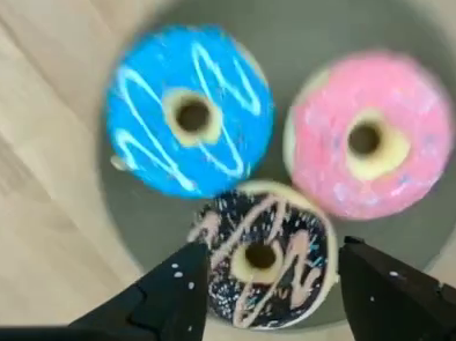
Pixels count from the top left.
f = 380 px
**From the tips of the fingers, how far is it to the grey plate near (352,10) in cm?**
13.5

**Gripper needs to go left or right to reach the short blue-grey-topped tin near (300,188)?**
Short blue-grey-topped tin not visible.

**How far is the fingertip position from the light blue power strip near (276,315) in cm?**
No light blue power strip in this image.

